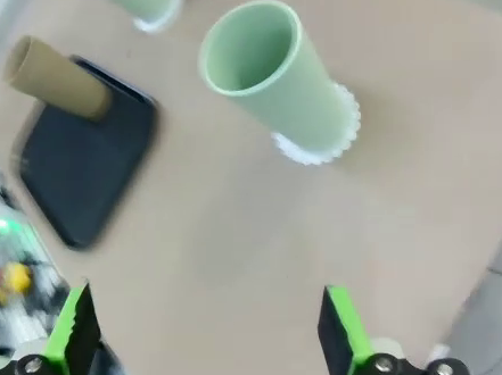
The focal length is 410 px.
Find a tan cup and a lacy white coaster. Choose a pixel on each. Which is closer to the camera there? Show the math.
Tan cup: pixel (35, 69), depth ≈ 54.6 cm
Lacy white coaster: pixel (299, 155), depth ≈ 43.6 cm
Compare the depths: 43.6 < 54.6
Answer: lacy white coaster
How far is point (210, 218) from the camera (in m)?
0.486
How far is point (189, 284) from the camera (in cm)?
47.8
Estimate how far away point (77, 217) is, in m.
0.633
